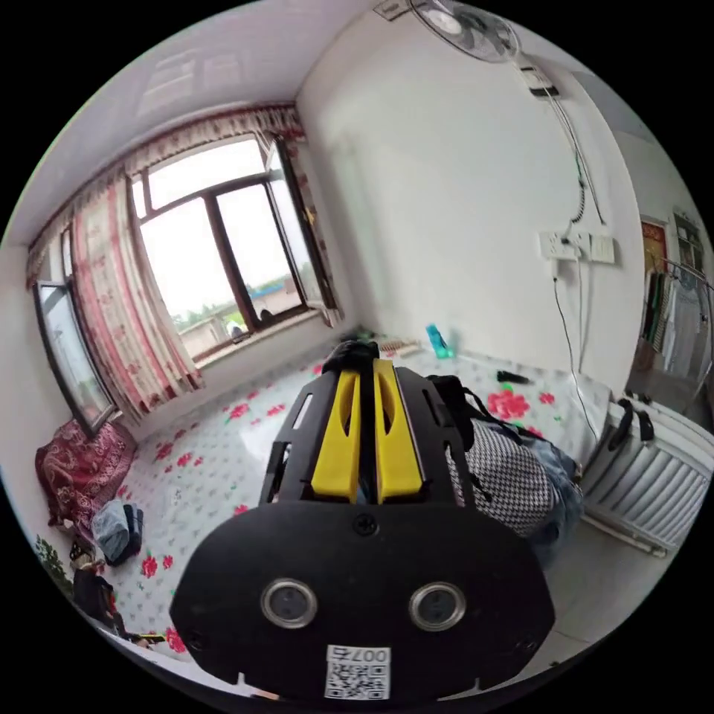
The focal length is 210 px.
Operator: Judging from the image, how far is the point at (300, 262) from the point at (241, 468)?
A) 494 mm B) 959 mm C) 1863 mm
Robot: C
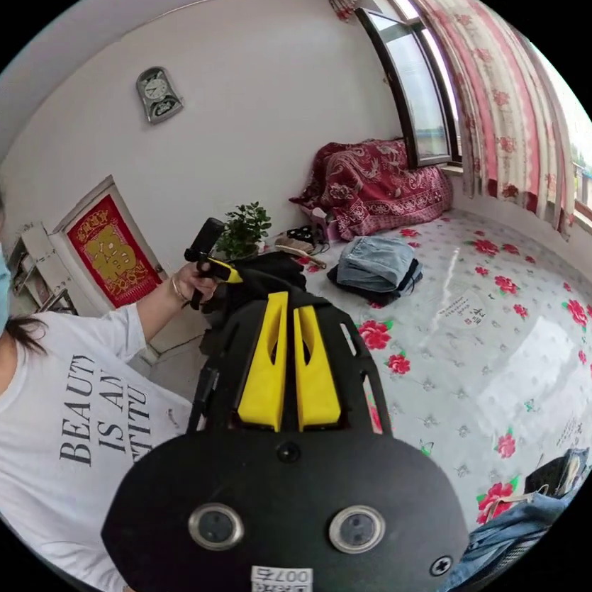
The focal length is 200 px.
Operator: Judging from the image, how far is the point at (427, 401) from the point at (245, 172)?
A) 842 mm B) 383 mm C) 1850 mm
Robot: C
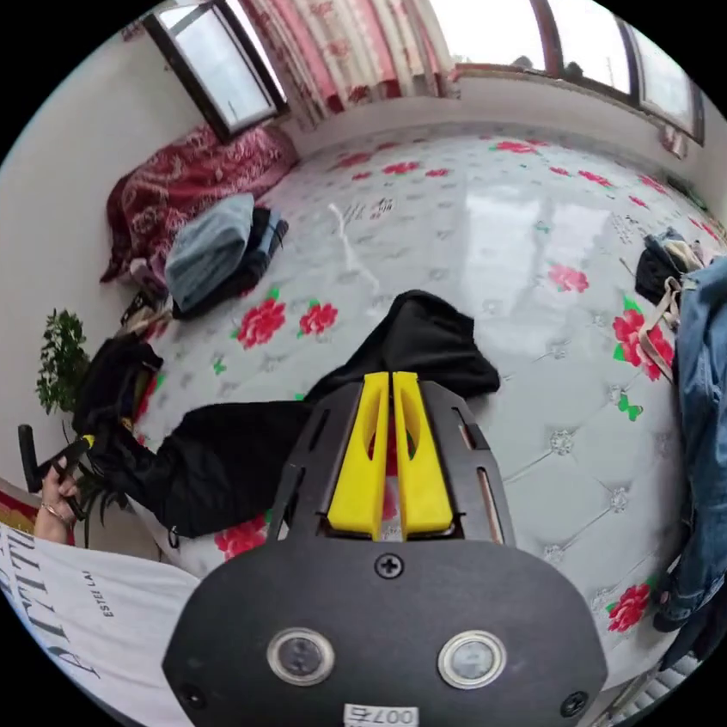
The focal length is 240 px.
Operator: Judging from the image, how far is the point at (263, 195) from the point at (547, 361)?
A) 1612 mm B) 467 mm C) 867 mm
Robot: A
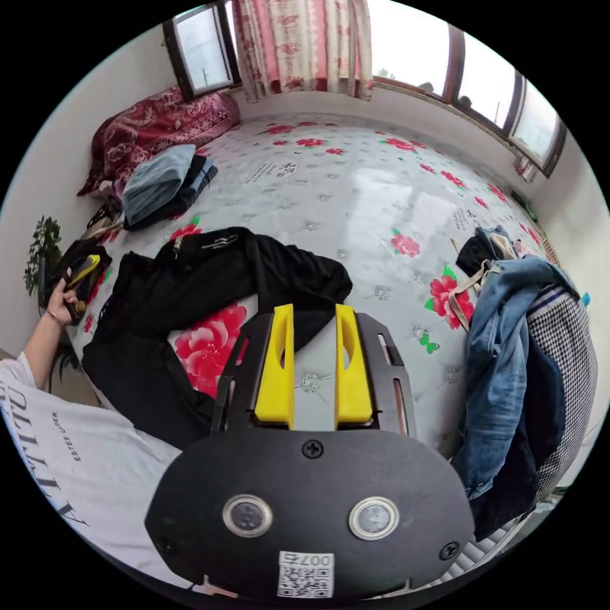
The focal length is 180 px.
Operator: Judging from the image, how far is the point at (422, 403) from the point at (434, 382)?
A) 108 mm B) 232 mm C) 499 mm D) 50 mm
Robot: D
